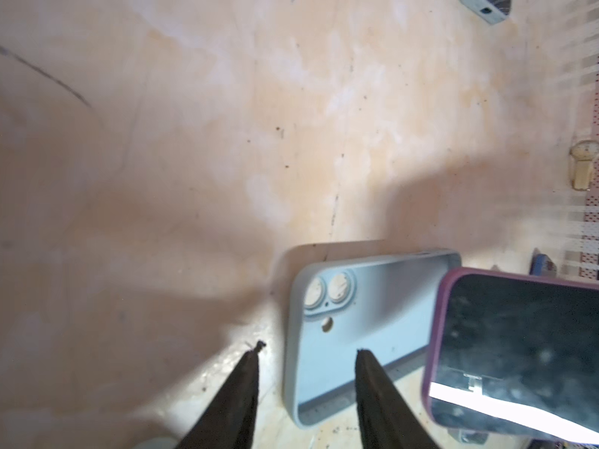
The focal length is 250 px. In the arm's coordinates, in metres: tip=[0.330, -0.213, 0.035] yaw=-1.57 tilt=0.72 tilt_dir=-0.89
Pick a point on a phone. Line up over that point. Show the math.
Phone: at (545, 350)
Where the gripper would land: (271, 337)
Gap right in the picture ≈ 0.101 m
Gap up in the picture ≈ -0.005 m
Picture right, in the arm's axes = (cos(yaw), sin(yaw)) = (cos(-1.57), sin(-1.57)) = (0.001, -1.000)
Picture up, in the arm's axes = (-sin(yaw), cos(yaw)) = (1.000, 0.001)
Move = gap right × picture right + gap up × picture up = 0.101 × (0.001, -1.000) + (-0.005) × (1.000, 0.001) = (-0.005, -0.101) m
Goal = tip + move = (0.330, -0.213) + (-0.005, -0.101) = (0.325, -0.314) m
Distance to move = √((-0.005)² + (-0.101)²) = 0.101 m
Lined up to begin with (within 0.02 m)? 0.101 ≥ 0.02, so no
